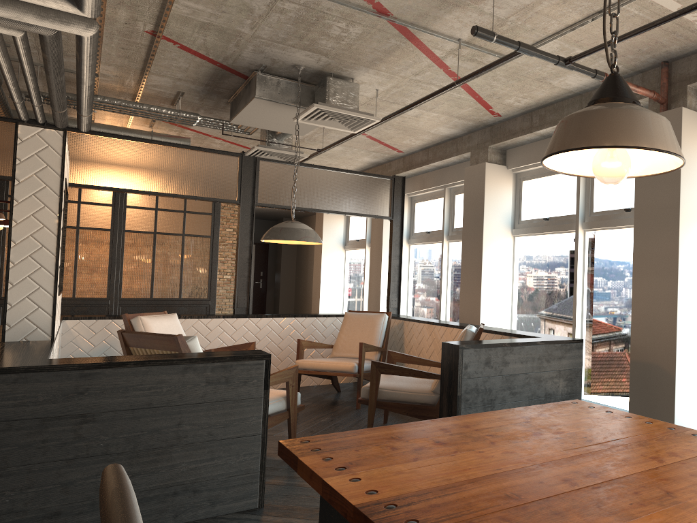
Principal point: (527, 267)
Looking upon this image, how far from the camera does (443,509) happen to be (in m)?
1.14

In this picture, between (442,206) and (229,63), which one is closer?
(229,63)

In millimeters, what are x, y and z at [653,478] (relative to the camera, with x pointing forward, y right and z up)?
(1367, 305, -509)

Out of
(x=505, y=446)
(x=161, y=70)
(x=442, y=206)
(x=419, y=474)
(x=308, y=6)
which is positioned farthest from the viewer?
(x=442, y=206)

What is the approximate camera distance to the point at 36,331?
3380mm

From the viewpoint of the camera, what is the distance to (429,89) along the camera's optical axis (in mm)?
5452

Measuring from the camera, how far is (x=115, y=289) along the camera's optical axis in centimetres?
690

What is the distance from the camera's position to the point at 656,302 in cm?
451

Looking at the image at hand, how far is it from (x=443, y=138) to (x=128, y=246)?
161 inches

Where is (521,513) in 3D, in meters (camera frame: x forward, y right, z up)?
(1.13, -0.01, -0.49)

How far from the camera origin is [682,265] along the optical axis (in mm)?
4395

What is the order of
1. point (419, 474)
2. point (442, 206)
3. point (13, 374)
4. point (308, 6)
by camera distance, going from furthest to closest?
point (442, 206), point (308, 6), point (13, 374), point (419, 474)

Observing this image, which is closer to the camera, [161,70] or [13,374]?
[13,374]

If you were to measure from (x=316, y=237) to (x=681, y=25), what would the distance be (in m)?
3.35

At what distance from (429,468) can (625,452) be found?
21.4 inches

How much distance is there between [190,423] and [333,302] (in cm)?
851

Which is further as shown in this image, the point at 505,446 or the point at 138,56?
the point at 138,56

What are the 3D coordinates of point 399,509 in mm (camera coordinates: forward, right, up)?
(1135, -257, -484)

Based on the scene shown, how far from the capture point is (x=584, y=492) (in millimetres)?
1261

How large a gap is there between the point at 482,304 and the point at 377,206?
7.98 feet

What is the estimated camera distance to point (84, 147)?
5.91 m

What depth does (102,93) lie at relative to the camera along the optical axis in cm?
588

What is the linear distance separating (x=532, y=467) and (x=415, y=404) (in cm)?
310
